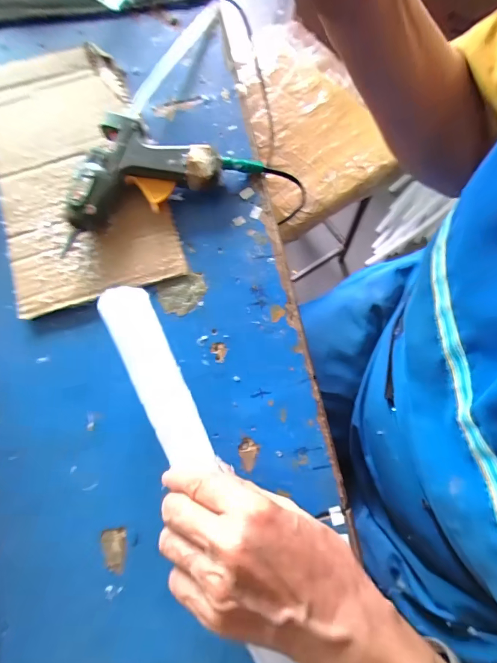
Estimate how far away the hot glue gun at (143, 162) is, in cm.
32.4
